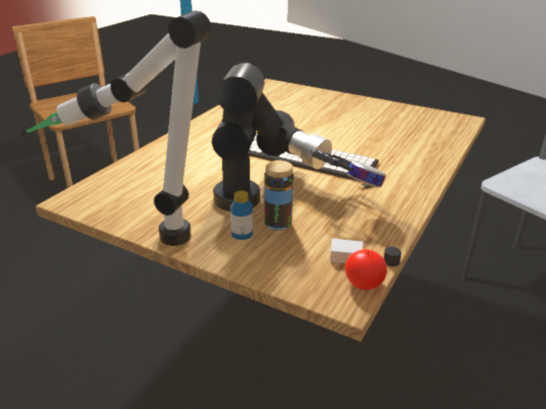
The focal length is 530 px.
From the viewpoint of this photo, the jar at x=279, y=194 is 116.2cm away.
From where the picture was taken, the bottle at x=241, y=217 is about 115.2cm away.
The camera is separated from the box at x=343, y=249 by 110.8cm.
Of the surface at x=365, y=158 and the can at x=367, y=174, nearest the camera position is the can at x=367, y=174.
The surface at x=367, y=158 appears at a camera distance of 150.2cm.
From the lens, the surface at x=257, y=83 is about 115.1cm away.
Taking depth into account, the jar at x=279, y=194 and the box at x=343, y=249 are 18.4cm apart.
